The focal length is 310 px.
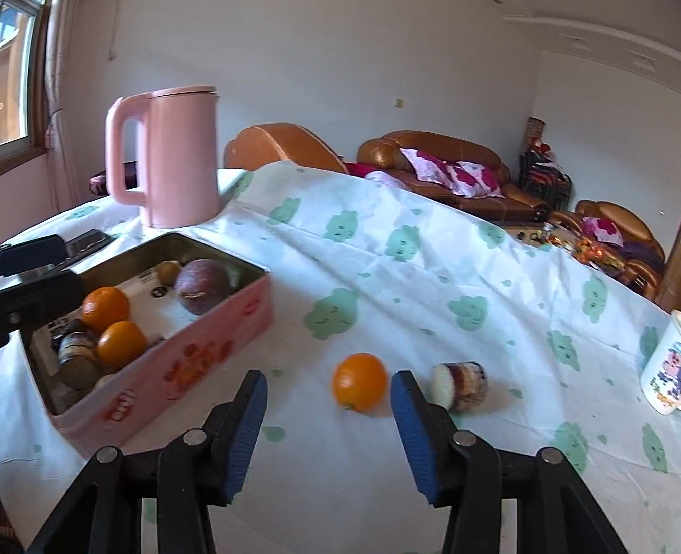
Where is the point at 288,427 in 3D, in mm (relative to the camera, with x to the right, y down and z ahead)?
(-32, 94, 176)

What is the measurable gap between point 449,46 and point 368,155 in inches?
67.13

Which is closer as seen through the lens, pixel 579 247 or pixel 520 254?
pixel 520 254

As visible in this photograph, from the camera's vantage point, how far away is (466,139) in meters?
3.16

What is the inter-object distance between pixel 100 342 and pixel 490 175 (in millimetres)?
3350

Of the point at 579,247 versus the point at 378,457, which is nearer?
the point at 378,457

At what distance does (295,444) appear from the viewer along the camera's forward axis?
16.5 centimetres

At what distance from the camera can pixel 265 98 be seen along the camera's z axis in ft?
6.92

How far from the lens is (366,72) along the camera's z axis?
2.34m

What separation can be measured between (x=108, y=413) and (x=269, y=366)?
0.12 meters

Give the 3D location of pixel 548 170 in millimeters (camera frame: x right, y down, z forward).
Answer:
(2623, -1378, 3090)

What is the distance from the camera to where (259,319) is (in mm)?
239

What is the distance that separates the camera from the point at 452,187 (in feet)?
7.89

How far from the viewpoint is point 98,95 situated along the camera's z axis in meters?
1.41

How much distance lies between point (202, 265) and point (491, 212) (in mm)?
2666

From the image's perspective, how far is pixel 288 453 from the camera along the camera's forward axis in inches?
6.26

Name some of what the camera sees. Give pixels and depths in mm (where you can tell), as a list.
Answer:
- loose orange (359,381): 184 mm
- printed white mug (676,375)
- tin (203,358): 192 mm

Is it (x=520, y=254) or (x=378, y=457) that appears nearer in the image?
(x=378, y=457)
